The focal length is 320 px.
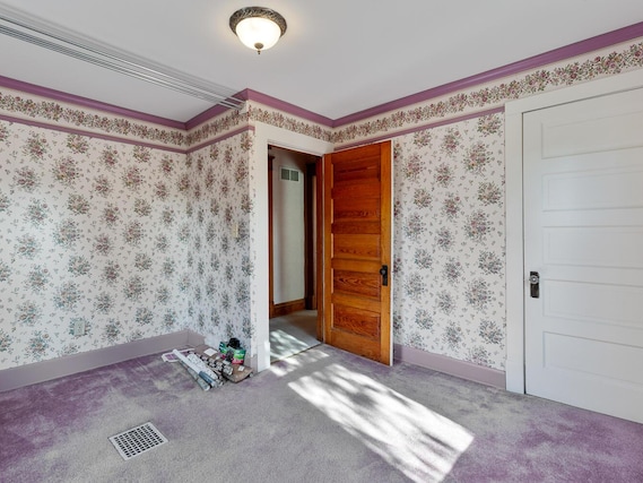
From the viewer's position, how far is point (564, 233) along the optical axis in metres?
2.45

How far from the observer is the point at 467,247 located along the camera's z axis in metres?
2.84

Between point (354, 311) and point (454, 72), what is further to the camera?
point (354, 311)

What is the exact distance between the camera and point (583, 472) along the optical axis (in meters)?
1.80

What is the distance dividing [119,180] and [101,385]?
1.94 meters

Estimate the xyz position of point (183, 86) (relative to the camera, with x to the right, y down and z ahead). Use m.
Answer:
(-1.20, -1.34, 2.75)

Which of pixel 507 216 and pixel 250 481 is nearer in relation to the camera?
pixel 250 481

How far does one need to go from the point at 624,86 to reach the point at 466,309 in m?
1.88

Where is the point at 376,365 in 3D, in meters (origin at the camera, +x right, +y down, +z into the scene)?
(0.53, 1.20, 3.14)

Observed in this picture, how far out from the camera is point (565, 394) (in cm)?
246

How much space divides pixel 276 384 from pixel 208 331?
1.17 metres

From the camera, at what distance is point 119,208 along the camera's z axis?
320 cm

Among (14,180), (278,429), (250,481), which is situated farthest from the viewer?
(14,180)

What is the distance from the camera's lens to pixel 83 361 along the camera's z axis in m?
2.95

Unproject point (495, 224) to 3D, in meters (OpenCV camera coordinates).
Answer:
(1.41, -0.14, 2.71)

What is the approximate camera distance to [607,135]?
7.52 ft

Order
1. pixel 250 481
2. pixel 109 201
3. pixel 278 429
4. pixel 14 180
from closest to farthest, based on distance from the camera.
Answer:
pixel 250 481 < pixel 278 429 < pixel 14 180 < pixel 109 201

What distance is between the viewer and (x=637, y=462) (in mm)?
1874

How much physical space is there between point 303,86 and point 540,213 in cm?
219

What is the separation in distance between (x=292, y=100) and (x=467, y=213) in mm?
1953

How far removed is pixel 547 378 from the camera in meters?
2.53

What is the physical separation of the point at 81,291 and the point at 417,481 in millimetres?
3134

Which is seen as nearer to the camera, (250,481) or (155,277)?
(250,481)
